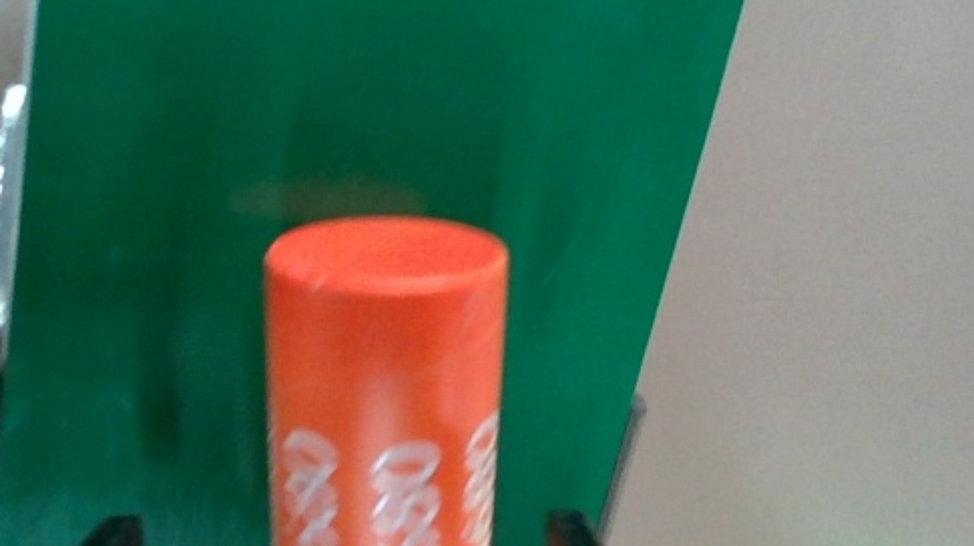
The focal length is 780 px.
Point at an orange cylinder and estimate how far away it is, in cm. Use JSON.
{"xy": [386, 438], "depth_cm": 13.9}
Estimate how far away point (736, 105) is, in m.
0.276
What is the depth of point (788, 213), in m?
0.296
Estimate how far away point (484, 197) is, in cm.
17.3
